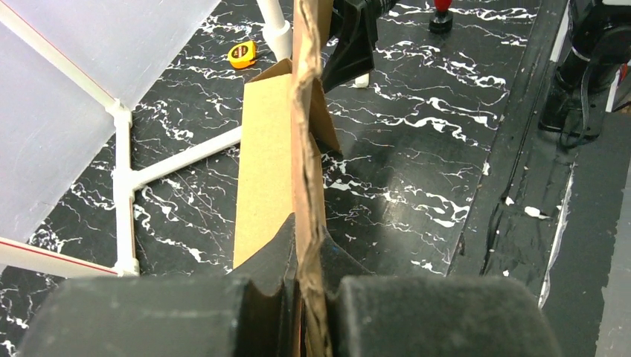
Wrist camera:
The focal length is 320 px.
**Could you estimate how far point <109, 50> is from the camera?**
65cm.

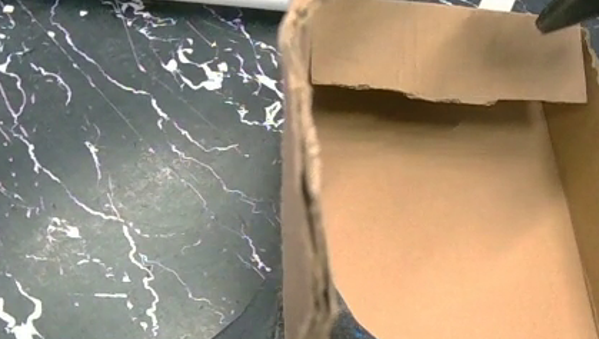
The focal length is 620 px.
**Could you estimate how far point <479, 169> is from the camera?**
40cm.

